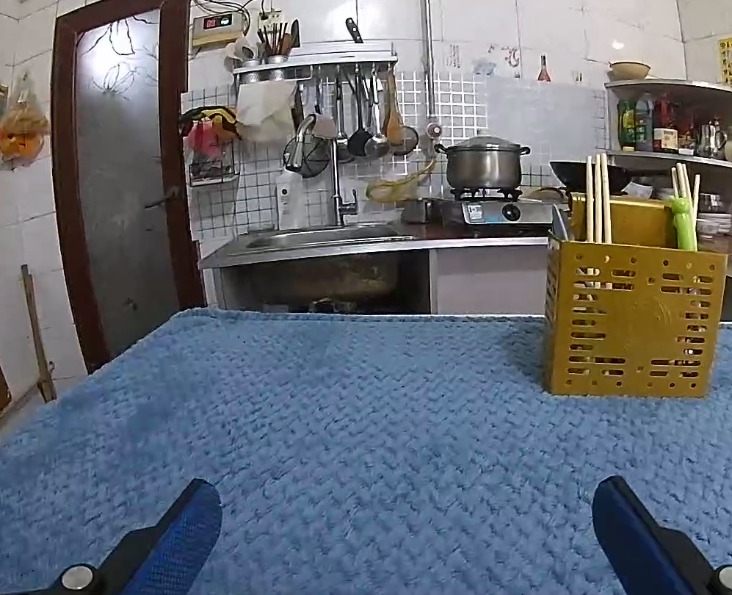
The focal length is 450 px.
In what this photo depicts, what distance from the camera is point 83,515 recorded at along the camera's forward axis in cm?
22.9

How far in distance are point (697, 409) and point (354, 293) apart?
105.1cm

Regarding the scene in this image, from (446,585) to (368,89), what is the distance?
1.65 metres

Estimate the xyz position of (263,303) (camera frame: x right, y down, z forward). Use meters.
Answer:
(-0.302, 0.012, 1.314)

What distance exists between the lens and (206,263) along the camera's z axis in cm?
114.5

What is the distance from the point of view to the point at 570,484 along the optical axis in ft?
0.78

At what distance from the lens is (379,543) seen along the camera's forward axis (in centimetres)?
21.1

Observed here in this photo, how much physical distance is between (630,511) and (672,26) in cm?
257.8

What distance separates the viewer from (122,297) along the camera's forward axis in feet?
5.79

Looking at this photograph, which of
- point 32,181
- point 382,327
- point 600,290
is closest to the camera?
point 600,290

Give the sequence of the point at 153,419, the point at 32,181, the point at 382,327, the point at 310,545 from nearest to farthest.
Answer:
the point at 310,545
the point at 153,419
the point at 382,327
the point at 32,181

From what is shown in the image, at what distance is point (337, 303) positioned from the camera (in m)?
1.32

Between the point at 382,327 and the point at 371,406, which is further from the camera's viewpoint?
the point at 382,327

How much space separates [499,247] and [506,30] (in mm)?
1059

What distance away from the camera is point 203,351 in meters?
0.50

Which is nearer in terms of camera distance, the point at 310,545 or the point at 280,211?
the point at 310,545

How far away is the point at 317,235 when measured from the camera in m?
1.46

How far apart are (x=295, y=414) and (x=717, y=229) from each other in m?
1.82

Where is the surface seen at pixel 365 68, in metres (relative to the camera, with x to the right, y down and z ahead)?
(-0.017, -0.855, 1.539)

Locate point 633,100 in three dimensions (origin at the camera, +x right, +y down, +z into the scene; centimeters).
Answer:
(114.8, -92.1, 162.3)

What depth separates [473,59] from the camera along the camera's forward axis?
1619 millimetres

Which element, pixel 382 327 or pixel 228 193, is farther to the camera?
pixel 228 193

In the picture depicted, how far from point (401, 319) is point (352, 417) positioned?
239mm
